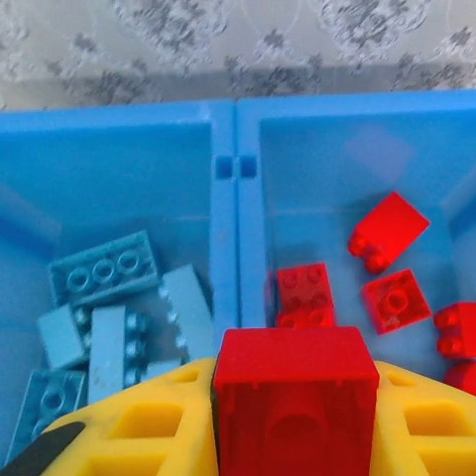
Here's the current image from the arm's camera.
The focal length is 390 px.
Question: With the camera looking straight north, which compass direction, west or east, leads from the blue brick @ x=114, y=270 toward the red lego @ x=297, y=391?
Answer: east

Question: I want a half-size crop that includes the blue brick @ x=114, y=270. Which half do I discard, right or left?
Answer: right

